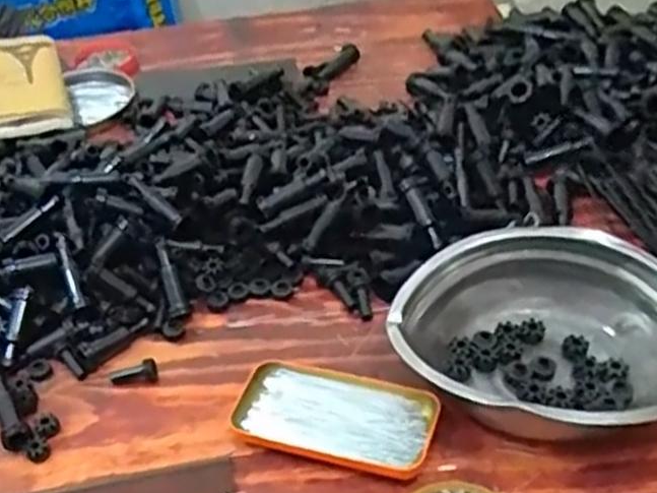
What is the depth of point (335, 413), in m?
0.581
